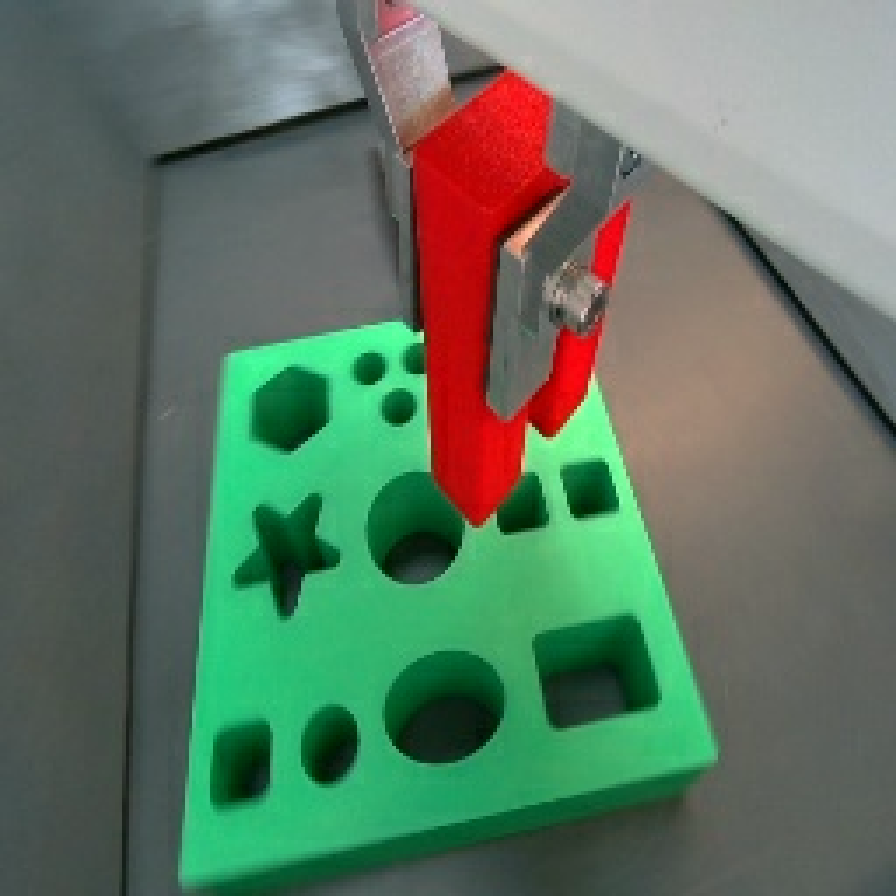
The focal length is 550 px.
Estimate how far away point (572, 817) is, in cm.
25.7
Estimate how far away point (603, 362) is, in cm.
40.4
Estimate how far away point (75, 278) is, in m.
0.405
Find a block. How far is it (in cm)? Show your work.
Position in the image: (383, 677)
Opposite edges: (201, 633), (641, 532)
Apparent size = sqrt((641 - 201)^2 + (633 - 532)^2) = 451 px
Real size ≈ 22.5 cm
Depth = focal length * real size / apparent size = 550 * 22.5 / 451 = 27.4 cm
